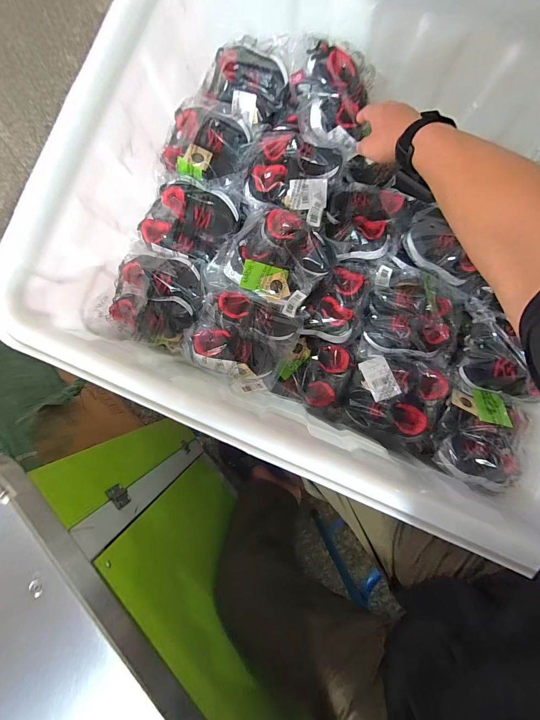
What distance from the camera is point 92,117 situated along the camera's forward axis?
0.465m

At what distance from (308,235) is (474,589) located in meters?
0.554

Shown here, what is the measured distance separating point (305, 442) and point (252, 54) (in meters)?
0.704

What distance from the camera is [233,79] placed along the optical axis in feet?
1.846

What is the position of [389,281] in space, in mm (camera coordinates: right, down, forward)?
(236, -156, 613)

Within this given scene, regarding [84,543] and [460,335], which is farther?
[460,335]

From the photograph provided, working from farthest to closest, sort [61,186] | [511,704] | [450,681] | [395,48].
[395,48]
[61,186]
[450,681]
[511,704]

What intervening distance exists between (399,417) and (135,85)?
740 mm

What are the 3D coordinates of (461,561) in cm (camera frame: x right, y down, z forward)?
(26.7, 27.8, 44.9)

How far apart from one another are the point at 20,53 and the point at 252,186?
4.719 feet

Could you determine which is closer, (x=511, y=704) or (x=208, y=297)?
(x=511, y=704)

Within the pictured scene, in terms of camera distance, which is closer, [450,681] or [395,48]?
[450,681]

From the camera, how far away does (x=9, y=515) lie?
0.369 metres

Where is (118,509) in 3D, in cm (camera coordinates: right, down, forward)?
(-25.5, 24.9, 53.2)

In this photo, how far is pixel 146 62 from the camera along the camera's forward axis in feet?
1.616

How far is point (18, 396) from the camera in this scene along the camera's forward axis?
71.1 centimetres

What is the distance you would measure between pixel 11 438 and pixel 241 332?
19.75 inches

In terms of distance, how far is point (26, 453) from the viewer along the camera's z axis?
0.611 m

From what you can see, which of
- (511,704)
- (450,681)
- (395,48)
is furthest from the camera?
(395,48)

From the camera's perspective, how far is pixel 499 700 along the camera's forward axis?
34.1 centimetres

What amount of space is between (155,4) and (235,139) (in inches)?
8.22

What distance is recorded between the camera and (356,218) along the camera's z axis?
0.591 meters

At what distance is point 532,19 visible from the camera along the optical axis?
42.3 centimetres
